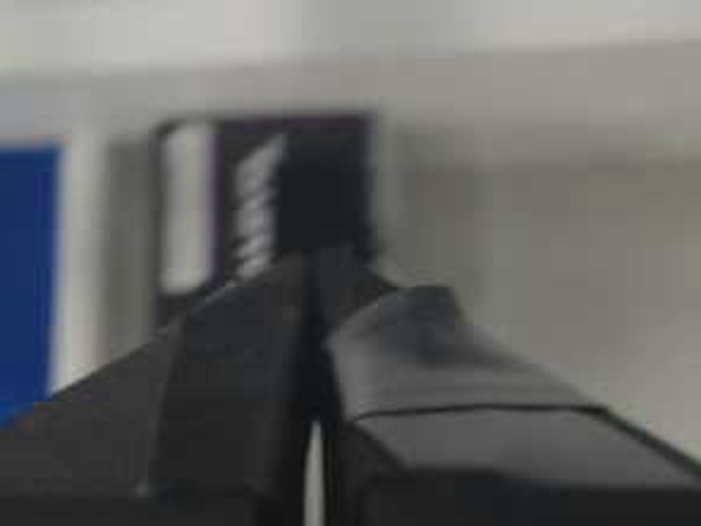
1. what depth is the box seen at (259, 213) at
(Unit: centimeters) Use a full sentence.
Relative to the camera, the box seen at (259, 213) sits at a depth of 31.3cm.
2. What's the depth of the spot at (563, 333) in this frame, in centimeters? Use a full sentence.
The range from the camera to the spot at (563, 333) is 35.2cm.
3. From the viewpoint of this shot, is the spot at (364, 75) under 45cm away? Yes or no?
Yes.
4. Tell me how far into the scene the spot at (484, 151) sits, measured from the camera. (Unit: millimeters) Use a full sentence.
The camera sees the spot at (484, 151) at a depth of 348mm.
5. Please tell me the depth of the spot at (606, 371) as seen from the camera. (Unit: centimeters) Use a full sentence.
Looking through the camera, the spot at (606, 371) is about 34.9cm away.
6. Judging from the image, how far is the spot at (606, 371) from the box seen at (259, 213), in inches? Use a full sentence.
The real-world distance between the spot at (606, 371) and the box seen at (259, 213) is approximately 3.5in.
